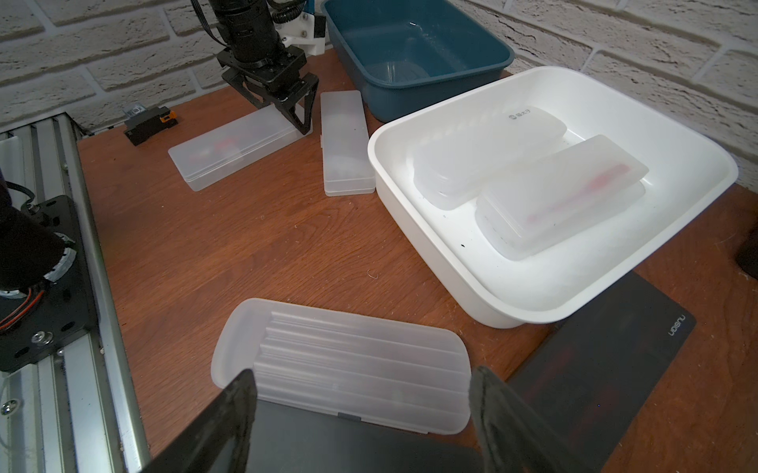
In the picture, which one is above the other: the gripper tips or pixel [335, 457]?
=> the gripper tips
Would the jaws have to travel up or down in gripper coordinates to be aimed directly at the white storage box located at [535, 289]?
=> down
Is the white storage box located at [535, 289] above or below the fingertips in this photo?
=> above
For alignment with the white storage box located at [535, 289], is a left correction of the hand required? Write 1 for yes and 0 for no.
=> 0
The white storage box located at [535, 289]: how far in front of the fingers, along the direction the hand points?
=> roughly 16.1 centimeters
